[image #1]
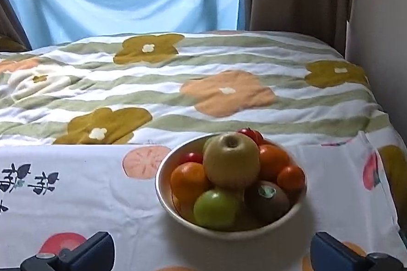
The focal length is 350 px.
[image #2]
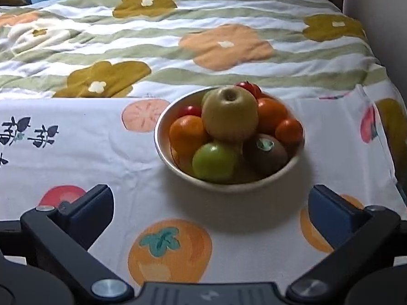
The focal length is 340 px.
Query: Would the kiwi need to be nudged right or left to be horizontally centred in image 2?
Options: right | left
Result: left
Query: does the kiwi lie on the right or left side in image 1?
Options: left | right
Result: right
